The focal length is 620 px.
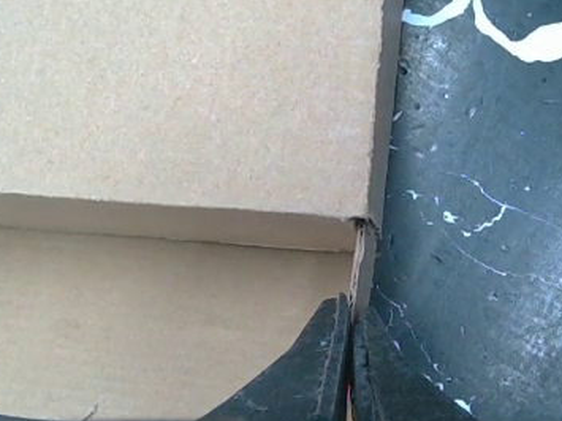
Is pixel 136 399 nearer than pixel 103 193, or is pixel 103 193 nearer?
pixel 103 193

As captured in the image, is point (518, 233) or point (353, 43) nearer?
point (353, 43)

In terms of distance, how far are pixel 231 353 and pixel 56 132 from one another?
83 mm

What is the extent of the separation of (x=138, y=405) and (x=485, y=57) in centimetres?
15.3

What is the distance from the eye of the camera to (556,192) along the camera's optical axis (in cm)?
18.4

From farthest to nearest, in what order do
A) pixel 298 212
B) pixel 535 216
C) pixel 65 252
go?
1. pixel 65 252
2. pixel 535 216
3. pixel 298 212

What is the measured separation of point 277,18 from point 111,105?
0.137 feet

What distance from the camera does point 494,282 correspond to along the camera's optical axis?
0.185m

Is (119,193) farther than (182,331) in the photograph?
No

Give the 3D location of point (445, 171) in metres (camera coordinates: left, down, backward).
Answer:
(-0.052, -0.012, -0.192)

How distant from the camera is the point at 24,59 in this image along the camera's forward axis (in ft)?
0.493

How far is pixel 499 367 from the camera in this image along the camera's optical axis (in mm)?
183

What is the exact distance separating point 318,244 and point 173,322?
54 millimetres

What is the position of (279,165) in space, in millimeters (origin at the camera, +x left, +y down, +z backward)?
(0, -10, -135)

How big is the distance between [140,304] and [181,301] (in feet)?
0.044

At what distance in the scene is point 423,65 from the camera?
0.644 feet

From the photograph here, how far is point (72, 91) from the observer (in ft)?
0.482

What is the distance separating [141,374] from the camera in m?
0.195

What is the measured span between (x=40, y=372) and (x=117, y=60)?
0.359 feet

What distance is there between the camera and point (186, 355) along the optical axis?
0.632 feet

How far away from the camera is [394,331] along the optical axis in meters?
0.191

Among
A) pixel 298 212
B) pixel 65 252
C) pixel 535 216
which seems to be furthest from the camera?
pixel 65 252

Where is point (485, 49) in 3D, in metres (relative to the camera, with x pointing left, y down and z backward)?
(-0.065, -0.051, -0.192)
